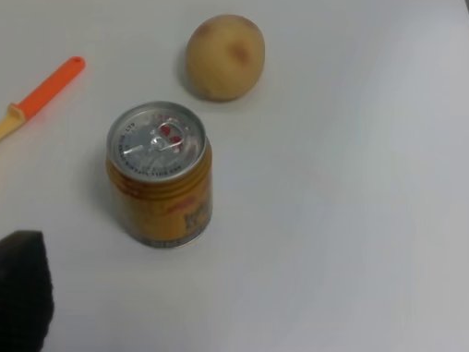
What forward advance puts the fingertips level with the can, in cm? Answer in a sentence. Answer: Only counting the approach direction, the can is forward of the fingertip plane by 19.9 cm.
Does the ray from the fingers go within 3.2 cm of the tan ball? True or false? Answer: False.
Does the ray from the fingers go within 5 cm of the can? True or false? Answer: False.
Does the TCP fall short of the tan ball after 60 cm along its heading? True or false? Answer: False.
